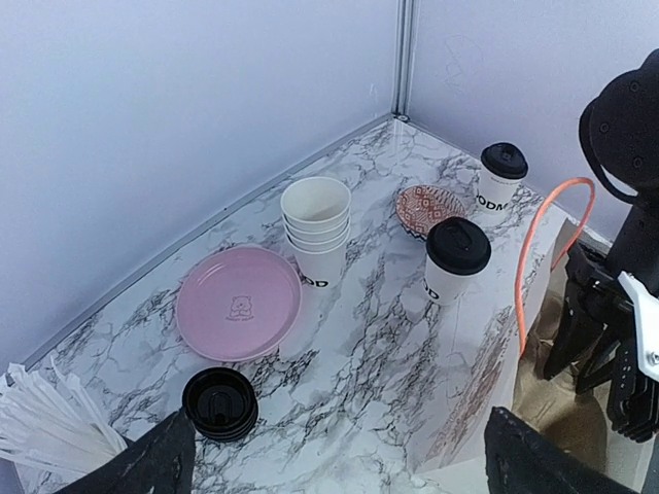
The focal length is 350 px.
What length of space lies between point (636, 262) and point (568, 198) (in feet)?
2.080

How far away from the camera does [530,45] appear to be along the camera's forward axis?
0.538 meters

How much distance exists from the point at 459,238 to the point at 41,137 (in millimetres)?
588

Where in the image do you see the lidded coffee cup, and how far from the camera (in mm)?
[500,178], 539 mm

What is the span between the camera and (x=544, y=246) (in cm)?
57.0

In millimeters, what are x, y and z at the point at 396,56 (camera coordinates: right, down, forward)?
(153, -496, 768)

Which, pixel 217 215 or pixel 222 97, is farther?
pixel 217 215

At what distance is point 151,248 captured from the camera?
588 millimetres

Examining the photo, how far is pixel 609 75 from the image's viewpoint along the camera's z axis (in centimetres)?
45.2

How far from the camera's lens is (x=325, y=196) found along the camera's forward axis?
457 mm

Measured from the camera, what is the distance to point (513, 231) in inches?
23.40

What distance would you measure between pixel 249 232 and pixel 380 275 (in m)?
0.249

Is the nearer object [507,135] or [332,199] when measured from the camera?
[332,199]

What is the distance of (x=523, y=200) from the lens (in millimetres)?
646

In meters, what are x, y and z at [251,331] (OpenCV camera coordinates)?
(-0.123, 0.114, 0.490)

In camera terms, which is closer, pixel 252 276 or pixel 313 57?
pixel 252 276

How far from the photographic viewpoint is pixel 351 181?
2.265ft

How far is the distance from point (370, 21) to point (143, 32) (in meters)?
0.483
